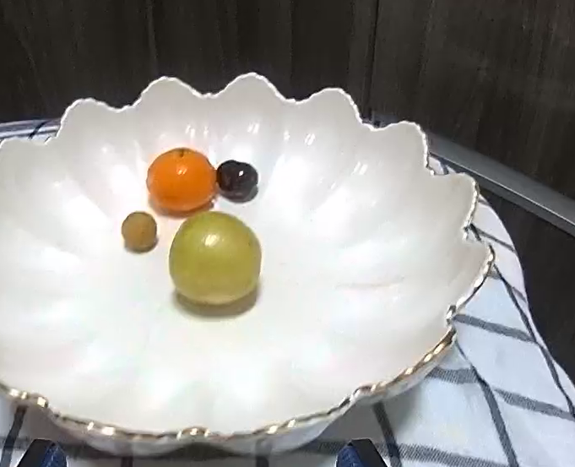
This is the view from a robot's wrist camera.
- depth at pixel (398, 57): 552 millimeters
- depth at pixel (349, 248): 313 millimeters
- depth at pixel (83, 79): 706 millimeters
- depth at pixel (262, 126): 362 millimeters
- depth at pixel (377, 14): 539 millimeters
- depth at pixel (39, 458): 92 millimeters
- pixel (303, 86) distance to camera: 652 millimeters
